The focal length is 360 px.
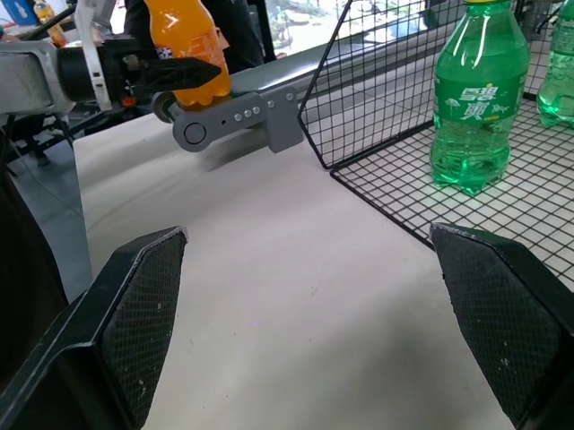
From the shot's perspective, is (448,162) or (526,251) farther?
(448,162)

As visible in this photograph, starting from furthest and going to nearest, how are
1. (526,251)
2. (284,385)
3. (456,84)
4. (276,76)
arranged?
(276,76), (456,84), (284,385), (526,251)

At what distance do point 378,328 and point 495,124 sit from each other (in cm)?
17.6

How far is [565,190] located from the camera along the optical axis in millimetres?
274

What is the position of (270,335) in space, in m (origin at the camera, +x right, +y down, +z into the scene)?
(-0.007, 0.077, 0.222)

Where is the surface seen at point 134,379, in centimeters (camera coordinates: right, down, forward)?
(-2.8, 3.1, 6.6)

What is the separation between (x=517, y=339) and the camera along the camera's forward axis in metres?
0.067

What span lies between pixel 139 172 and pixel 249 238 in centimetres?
21.3

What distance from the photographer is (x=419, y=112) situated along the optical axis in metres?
0.417

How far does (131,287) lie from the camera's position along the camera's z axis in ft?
0.218

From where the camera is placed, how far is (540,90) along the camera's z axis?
342 mm

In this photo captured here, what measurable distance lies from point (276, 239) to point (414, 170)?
15.3cm

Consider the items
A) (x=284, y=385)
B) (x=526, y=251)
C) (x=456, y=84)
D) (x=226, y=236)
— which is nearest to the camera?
(x=526, y=251)

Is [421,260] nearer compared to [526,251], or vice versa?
[526,251]

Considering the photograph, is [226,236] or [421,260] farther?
[226,236]

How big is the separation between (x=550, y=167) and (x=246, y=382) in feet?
0.995

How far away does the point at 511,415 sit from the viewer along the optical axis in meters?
0.069

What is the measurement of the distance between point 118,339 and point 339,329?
6.98 inches

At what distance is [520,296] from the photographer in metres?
0.066

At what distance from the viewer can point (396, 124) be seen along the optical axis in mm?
407

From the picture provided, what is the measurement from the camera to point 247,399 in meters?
0.192

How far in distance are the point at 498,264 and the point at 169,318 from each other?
7.5 cm

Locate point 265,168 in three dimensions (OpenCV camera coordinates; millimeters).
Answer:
(-17, -50, 388)
